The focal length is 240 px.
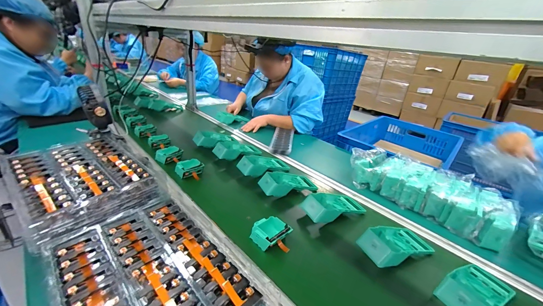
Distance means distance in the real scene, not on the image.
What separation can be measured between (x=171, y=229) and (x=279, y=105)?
3.165 ft

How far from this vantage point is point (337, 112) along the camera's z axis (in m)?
2.387

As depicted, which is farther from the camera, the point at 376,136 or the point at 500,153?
the point at 376,136

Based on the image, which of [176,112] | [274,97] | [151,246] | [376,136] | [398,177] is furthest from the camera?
[376,136]

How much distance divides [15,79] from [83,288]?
1.197 m

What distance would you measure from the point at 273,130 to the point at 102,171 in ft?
2.687

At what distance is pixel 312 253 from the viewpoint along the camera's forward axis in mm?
551

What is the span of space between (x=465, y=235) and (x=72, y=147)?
1202 mm

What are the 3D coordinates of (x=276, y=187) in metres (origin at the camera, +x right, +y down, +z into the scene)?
(0.014, 0.104, 0.718)

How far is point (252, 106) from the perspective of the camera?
142.9 centimetres

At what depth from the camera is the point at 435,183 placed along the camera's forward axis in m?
0.708

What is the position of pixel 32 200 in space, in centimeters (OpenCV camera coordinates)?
(-51.3, 10.1, 50.7)

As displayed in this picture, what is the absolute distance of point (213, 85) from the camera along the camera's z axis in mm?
2098

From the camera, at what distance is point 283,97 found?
4.349ft

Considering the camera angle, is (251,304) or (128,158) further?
(128,158)

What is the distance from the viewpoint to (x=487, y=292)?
48.6 cm

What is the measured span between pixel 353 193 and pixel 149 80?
2132mm

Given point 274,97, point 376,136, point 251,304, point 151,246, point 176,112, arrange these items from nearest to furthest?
point 251,304
point 151,246
point 274,97
point 176,112
point 376,136

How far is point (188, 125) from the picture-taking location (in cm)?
160.2

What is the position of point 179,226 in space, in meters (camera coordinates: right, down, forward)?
(-0.206, 0.165, 0.528)

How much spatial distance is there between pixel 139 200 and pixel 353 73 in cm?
228.7

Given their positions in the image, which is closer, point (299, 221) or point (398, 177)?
point (299, 221)

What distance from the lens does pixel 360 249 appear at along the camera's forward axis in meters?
0.561
